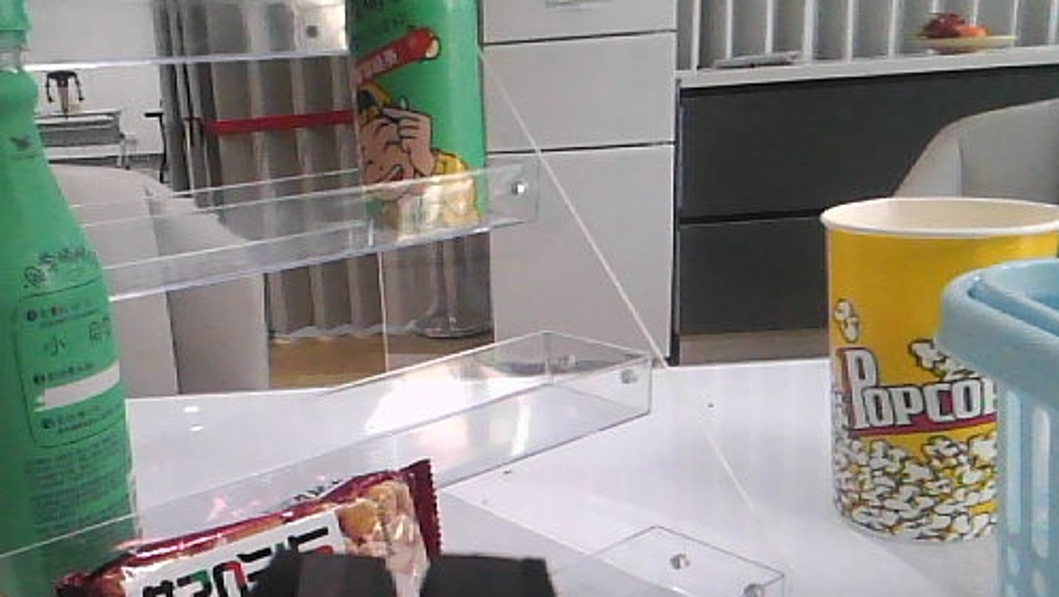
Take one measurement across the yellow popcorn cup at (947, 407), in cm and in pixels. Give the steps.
Actual span ~ 19.6 cm
Opposite edges: (947, 197), (947, 540)
Span in the image = 540 - 197 = 343 px
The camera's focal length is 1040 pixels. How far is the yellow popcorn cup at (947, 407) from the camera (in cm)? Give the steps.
Distance = focal length * actual span / span in the image = 1040 * 19.6 / 343 = 59.4 cm
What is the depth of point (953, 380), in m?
0.55
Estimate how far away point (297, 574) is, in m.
0.11
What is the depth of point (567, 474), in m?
0.72
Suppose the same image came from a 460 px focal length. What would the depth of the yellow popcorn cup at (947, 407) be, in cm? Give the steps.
Distance = focal length * actual span / span in the image = 460 * 19.6 / 343 = 26.3 cm
